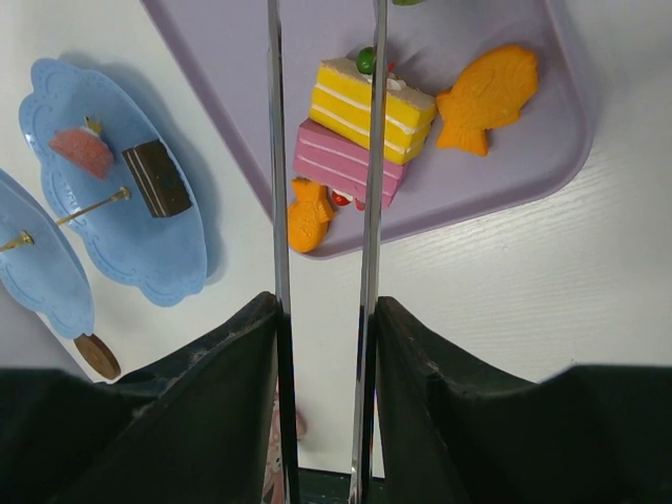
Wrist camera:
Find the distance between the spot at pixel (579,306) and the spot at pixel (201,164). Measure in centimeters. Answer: roughly 30.0 cm
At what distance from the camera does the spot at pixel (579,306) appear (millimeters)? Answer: roughly 243 mm
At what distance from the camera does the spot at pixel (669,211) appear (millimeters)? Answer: roughly 197 mm
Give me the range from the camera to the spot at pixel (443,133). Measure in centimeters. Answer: roughly 22.0 cm
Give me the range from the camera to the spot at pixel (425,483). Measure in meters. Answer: roughly 0.075 m
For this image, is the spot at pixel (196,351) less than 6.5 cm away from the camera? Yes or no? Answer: no
